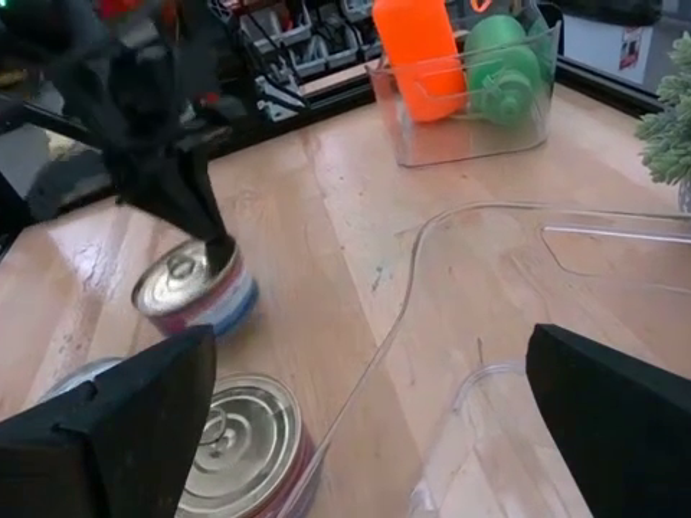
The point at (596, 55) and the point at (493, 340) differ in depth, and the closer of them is the point at (493, 340).
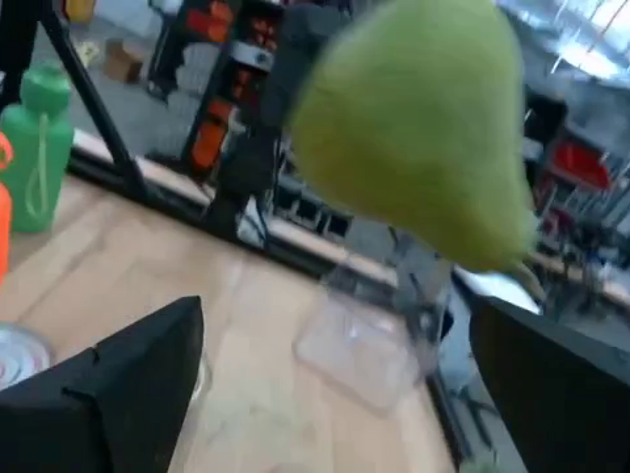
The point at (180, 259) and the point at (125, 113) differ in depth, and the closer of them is the point at (180, 259).
